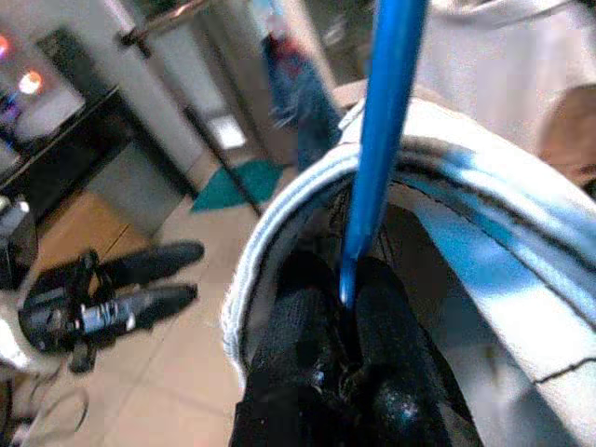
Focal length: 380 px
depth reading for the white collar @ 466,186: 67 millimetres
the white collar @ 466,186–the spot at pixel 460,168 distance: 4 millimetres
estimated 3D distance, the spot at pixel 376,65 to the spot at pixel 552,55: 489 millimetres
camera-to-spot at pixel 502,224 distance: 65 millimetres
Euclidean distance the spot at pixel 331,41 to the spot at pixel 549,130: 663 millimetres
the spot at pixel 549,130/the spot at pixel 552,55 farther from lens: The spot at pixel 549,130
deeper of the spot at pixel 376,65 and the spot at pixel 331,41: The spot at pixel 331,41
